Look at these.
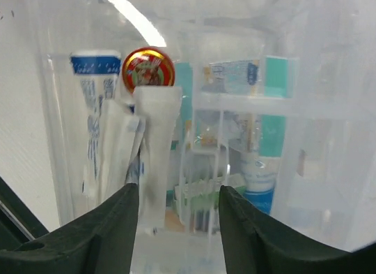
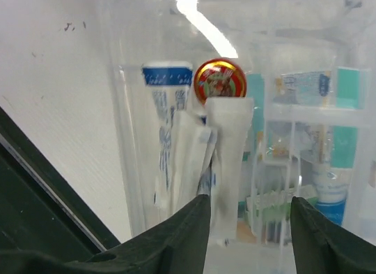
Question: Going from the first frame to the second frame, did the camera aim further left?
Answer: yes

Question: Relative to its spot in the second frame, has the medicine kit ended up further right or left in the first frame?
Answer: left

